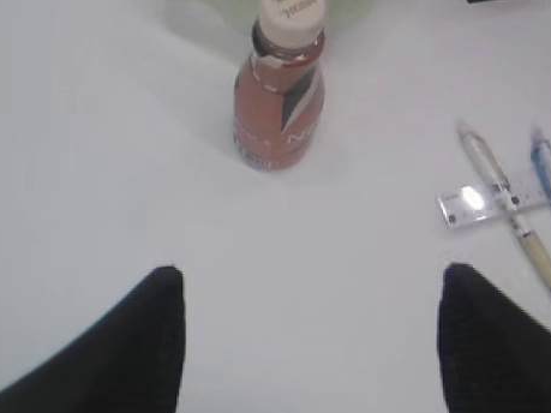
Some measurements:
how far is the hand from the blue pen at pixel (549, 171) at the finger tips
Answer in mm. Roughly is fine. Tell me briefly.

361 millimetres.

